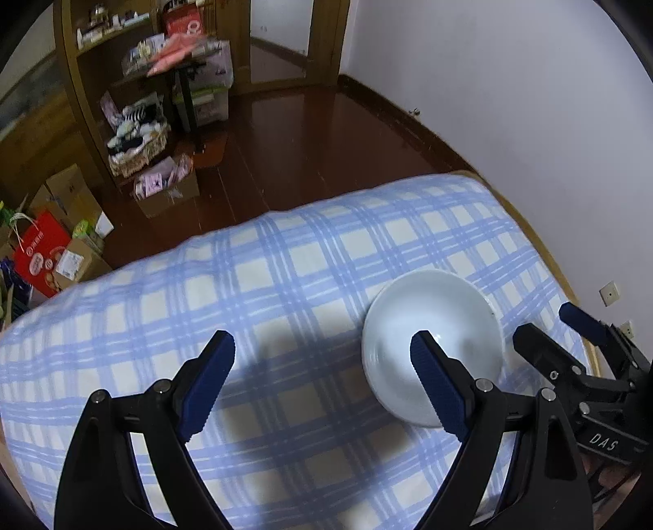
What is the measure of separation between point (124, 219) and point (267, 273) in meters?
0.918

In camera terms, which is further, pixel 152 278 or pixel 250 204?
pixel 250 204

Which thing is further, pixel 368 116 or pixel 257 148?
pixel 368 116

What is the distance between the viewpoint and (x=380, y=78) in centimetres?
124.2

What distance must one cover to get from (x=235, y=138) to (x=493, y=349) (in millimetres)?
1258

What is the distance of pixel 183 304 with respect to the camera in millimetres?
191

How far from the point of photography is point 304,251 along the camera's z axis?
0.224 m

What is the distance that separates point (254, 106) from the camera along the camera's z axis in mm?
1256

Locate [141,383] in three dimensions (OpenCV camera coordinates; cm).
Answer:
(-15.5, 10.0, 15.5)

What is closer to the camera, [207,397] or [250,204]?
[207,397]

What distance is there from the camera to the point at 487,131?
0.834m

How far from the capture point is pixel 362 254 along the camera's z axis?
0.753ft

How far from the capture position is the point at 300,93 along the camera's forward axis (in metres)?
1.419

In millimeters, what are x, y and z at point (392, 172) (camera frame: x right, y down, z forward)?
(311, -421, 1047)

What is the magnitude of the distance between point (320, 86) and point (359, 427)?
1.978 meters

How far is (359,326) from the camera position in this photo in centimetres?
19.9

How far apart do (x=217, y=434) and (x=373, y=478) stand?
0.121 m

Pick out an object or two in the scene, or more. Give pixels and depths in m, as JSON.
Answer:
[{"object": "open cardboard box", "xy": [168, 193], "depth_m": 0.731}, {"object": "woven basket", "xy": [136, 156], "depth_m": 0.687}, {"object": "blue-and-cream checked cloth", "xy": [285, 285], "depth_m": 0.208}]
